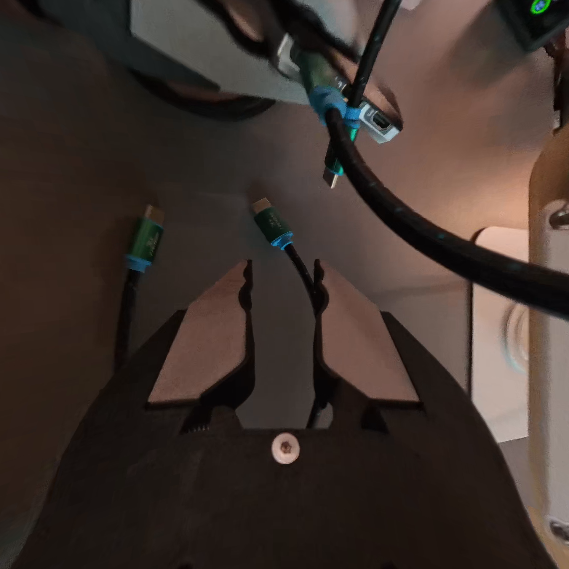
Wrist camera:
Q: What is the depth value of the spot at (5, 286) in millimeters?
A: 144
Q: Estimate the real-world distance between the spot at (548, 520) and the spot at (329, 208). Answer in millimeters.
A: 252
Q: I'd like to know the distance between the spot at (167, 7) and the spot at (247, 264). Answer in millimeters.
A: 112
Q: How far off is the spot at (5, 286) from the spot at (215, 65) in millimeters?
A: 175
Q: How far into the scene is the spot at (329, 208), counting from the camera in millimeters?
A: 205
Q: Is the spot at (439, 104) further back in the scene than the spot at (247, 264)?
A: Yes
Q: Estimate how far from the lens the spot at (215, 65) is. Answer in millimeters.
A: 117
